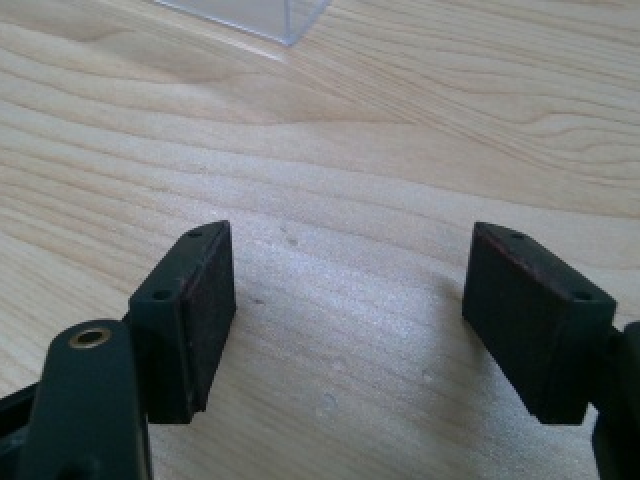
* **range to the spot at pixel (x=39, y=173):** 5.0 in
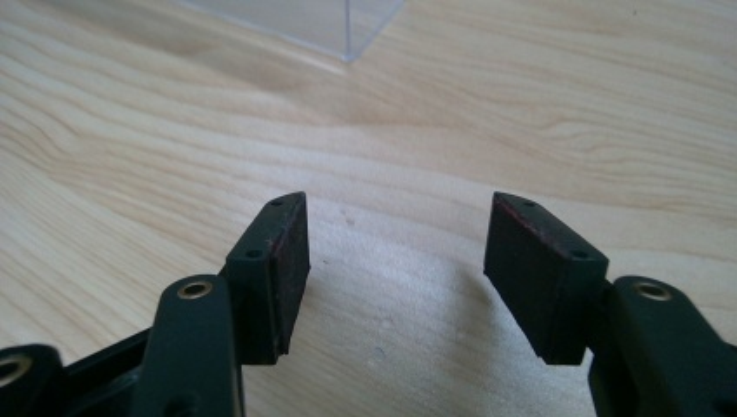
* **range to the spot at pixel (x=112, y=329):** 4.1 in
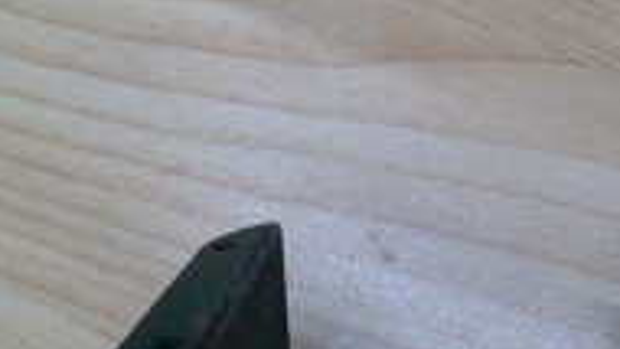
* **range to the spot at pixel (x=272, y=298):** 3.5 in
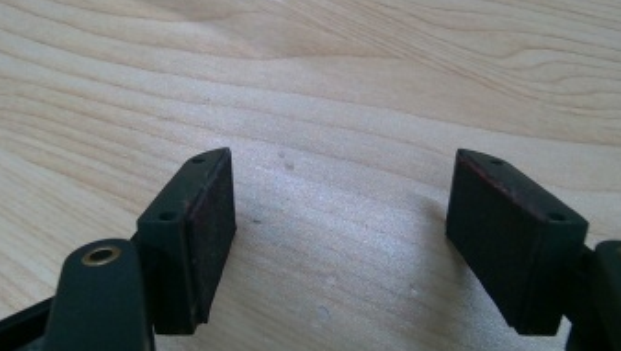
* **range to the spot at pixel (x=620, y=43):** 5.6 in
